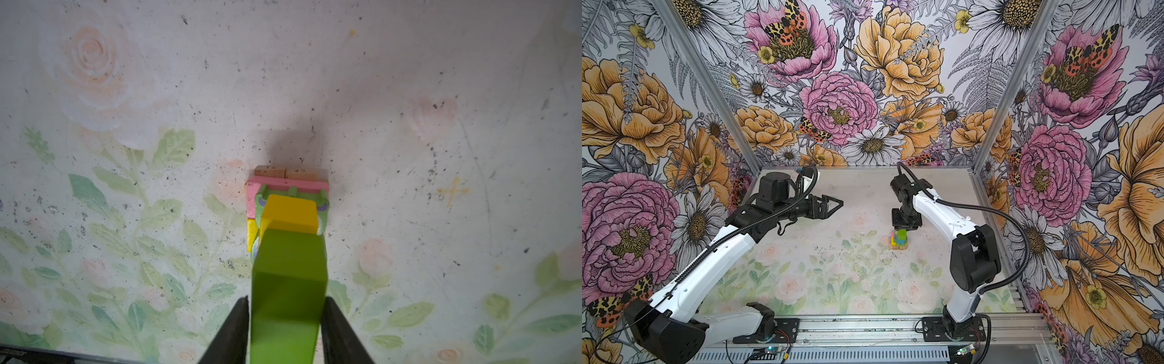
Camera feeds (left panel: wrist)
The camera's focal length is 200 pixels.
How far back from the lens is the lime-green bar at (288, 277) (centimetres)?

Roughly 7.8 centimetres.

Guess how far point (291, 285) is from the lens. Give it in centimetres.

Roughly 7.8 centimetres.

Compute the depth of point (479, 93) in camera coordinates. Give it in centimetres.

Roughly 15.4 centimetres.

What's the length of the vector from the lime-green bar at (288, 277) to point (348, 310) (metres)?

Roughly 0.202 metres.

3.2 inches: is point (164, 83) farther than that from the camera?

Yes.

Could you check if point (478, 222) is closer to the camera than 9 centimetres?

No.

